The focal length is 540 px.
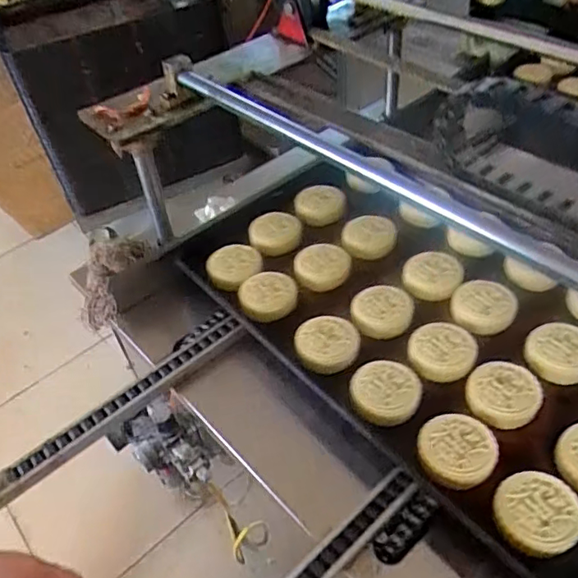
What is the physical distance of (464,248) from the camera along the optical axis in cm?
79.0

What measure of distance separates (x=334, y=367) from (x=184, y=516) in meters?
0.74

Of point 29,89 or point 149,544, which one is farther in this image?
point 29,89

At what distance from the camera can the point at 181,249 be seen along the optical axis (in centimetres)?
76.5

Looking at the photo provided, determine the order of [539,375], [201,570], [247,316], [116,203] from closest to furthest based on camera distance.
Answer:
[539,375] → [247,316] → [201,570] → [116,203]

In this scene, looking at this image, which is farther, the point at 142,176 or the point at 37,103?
the point at 37,103

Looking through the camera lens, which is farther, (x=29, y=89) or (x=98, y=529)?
(x=29, y=89)

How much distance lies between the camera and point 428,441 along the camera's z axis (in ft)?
1.76

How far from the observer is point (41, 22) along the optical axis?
1.56m

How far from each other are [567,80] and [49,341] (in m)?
1.47

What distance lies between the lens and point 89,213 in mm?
1742

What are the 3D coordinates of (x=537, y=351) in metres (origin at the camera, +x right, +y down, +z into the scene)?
(0.274, 0.069, 0.600)

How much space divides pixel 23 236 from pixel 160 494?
1.27 m

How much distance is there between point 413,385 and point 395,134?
0.918 feet

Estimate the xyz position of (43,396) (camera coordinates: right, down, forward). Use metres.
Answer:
(-0.646, 0.284, 1.430)

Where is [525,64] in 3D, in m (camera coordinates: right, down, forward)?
(0.496, -0.470, 1.140)

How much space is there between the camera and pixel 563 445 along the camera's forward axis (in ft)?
1.74

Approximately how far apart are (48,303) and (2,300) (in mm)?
200

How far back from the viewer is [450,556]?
515 millimetres

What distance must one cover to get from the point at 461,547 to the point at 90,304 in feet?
1.84

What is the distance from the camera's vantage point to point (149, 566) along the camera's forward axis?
3.781 feet

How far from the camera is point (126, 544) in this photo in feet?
3.82

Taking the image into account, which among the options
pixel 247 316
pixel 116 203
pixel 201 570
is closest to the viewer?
pixel 247 316
